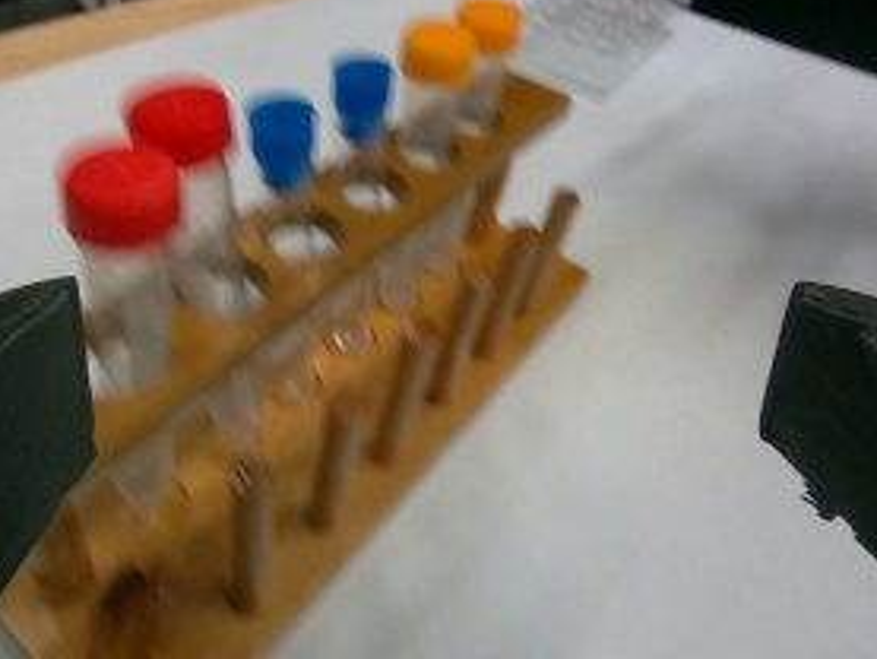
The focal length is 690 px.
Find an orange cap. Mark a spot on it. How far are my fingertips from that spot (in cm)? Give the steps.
Where the fingertips would meet: pixel (419, 325), depth ≈ 11.4 cm
Orange cap: pixel (438, 42), depth ≈ 18.9 cm
Ahead = object depth − fingertip depth = 18.9 − 11.4 = 7.5 cm
Right of the fingertips ≈ 1.2 cm
Down from the fingertips ≈ -7.3 cm
Straight-line distance = √(ahead² + right² + down²) = √(7.5² + 1.2² + (-7.3)²) = 10.5 cm
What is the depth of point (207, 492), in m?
0.202
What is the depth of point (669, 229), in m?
0.353
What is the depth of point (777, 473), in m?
0.249
